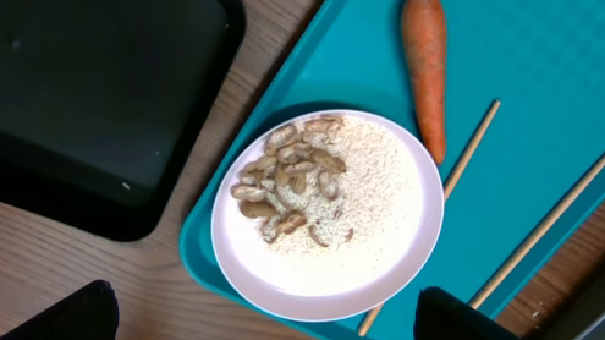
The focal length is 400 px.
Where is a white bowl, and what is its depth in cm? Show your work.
Location: (292, 306)
Edges: (212, 215), (441, 215)
Size in pixels = 441 − 212 = 229 px
True size ≈ 18.4 cm
Distance from the camera = focal length × true size / size in pixels = 400 × 18.4 / 229 = 32.1 cm
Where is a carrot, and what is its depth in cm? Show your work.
Location: (422, 18)
Edges: (410, 78), (444, 78)
Size in pixels = 444 − 410 = 34 px
True size ≈ 2.3 cm
Distance from the camera = focal length × true size / size in pixels = 400 × 2.3 / 34 = 27.1 cm
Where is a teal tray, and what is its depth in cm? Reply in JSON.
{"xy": [550, 1], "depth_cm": 29.2}
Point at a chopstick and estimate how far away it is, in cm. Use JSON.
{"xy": [474, 142], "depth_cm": 32.0}
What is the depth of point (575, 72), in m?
0.313
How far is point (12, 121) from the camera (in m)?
0.278
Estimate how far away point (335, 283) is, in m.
0.348
